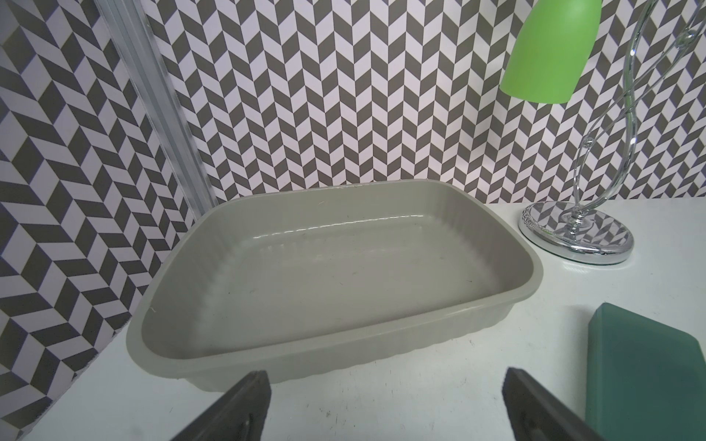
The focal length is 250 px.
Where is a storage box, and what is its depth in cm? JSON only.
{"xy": [344, 206], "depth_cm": 40.4}
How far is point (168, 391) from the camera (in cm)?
19.9
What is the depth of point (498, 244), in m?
0.278
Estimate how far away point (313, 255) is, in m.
0.329
